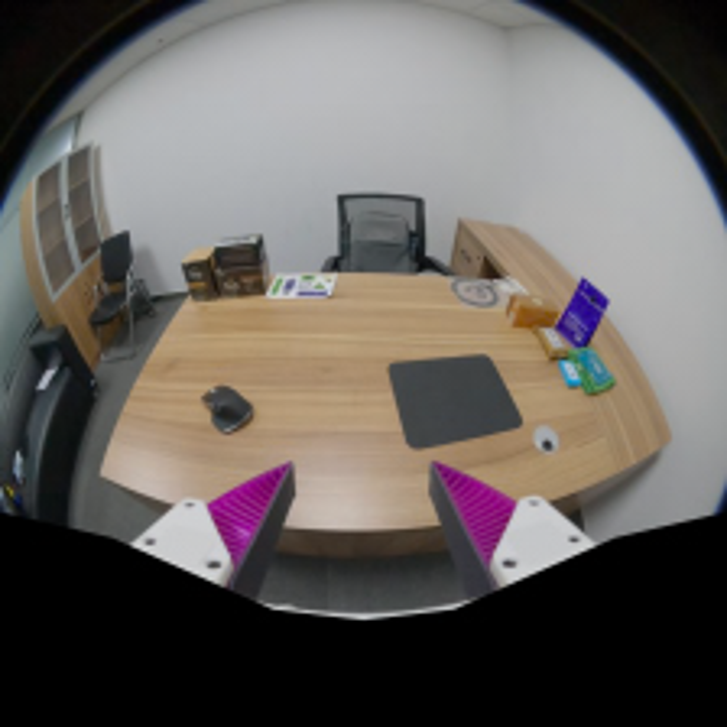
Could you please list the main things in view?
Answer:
Desk, mouse, mouse mat, chairs, boxes, small packets, cabinet, gripper fingers
Say which is nearer to the lens: the wooden table at pixel 326,352 or the dark computer mouse at pixel 228,407. Answer in JSON.
Answer:
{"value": "dark computer mouse"}
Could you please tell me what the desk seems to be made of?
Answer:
The desk seems to be made of wood or a wood-effect material.
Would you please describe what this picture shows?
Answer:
The picture shows a fisheye view of an office, with two gripper fingers in front of a large desk that holds a few items, and chairs and a cabinet beyond it.
Give the depth of the surface at 264,371 relative to the camera. (Unit: m) A rough figure will do. Answer in JSON.
Answer:
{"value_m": 0.59}
Depth-wise, the dark grey mouse mat at pixel 455,397 or the black office chair at pixel 384,235: which comes first? Answer in JSON.
Answer:
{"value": "dark grey mouse mat"}
